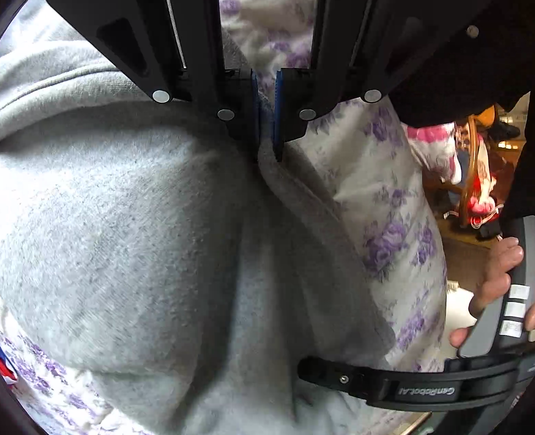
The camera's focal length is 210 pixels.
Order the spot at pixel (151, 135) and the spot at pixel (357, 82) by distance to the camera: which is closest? spot at pixel (357, 82)
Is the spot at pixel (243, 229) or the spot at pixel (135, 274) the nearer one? spot at pixel (135, 274)
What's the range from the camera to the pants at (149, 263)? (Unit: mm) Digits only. 79
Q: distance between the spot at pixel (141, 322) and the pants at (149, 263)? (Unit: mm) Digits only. 27
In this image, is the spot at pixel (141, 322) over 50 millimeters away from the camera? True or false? true
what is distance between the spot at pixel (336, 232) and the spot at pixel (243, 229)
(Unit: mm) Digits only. 57
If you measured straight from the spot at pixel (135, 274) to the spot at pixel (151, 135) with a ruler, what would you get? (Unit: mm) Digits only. 68
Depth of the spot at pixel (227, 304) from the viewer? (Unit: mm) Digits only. 99
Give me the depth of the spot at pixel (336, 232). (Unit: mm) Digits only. 126
